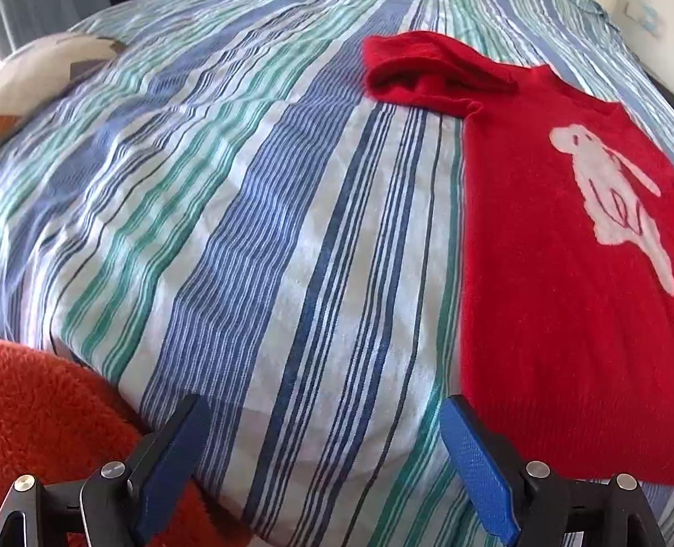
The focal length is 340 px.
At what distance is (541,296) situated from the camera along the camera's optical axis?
0.173 metres

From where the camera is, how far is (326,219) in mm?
200

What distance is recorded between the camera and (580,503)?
0.177 feet

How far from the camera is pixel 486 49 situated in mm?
404

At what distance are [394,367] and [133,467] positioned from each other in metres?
0.123

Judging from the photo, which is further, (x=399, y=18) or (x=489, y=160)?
(x=399, y=18)

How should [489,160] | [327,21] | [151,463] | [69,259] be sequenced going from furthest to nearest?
[327,21] > [489,160] > [69,259] > [151,463]

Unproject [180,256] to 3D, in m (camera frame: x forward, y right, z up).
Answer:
(0.181, -0.089, 0.011)

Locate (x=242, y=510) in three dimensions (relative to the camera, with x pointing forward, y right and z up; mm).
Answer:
(137, -47, -119)

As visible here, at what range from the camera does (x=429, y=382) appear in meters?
0.155

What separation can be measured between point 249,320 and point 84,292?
10.5 centimetres

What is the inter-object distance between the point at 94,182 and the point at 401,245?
0.235m

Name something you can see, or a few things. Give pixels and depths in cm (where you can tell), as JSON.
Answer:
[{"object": "patterned cushion", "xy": [33, 72]}, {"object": "red knit sweater", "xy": [578, 316], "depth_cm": 16.8}, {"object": "striped bedspread", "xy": [228, 227], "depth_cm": 19.4}]

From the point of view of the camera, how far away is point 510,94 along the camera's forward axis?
0.307 meters

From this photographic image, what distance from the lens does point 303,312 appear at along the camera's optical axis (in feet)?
0.556

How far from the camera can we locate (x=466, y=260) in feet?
0.615

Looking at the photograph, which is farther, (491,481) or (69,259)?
(69,259)

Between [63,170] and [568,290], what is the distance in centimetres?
40.2
